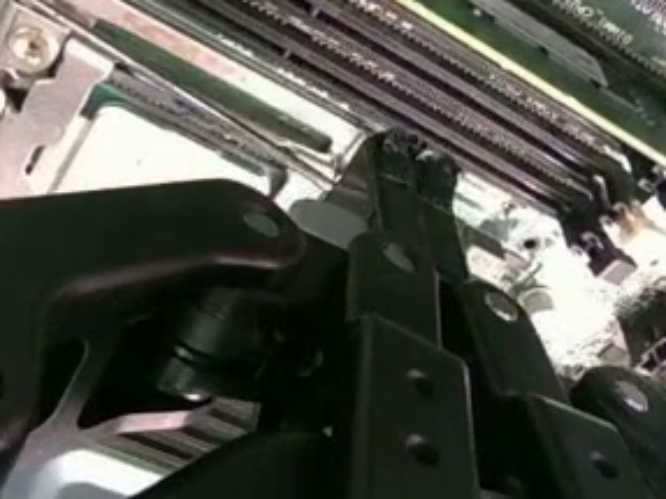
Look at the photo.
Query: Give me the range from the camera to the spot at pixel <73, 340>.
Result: 0.093 m
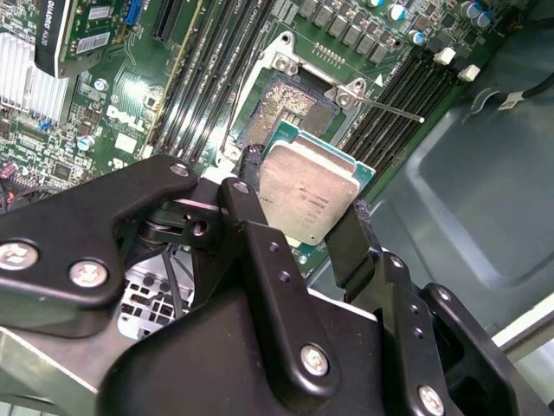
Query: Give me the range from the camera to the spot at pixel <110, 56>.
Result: 0.215 m
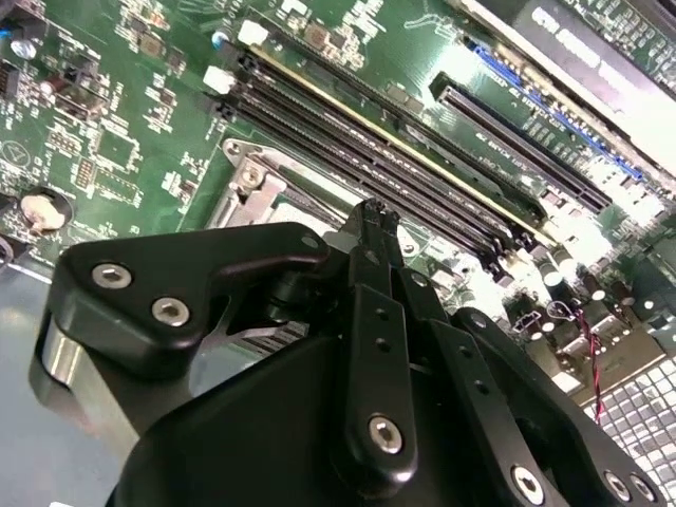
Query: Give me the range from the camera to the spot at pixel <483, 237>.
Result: 0.194 m
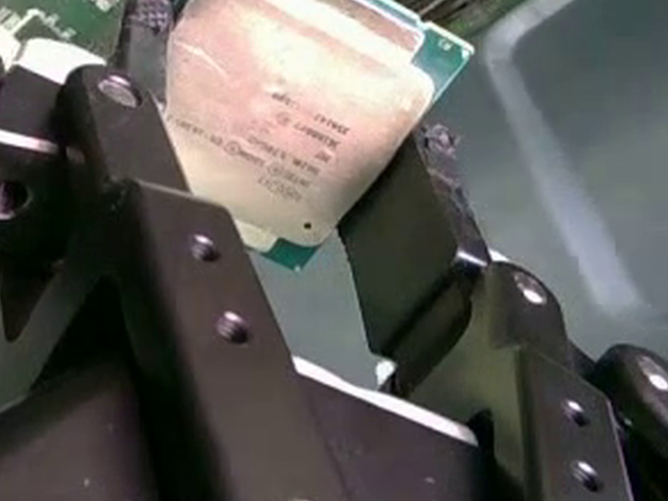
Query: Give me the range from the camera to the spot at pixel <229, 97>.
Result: 0.143 m
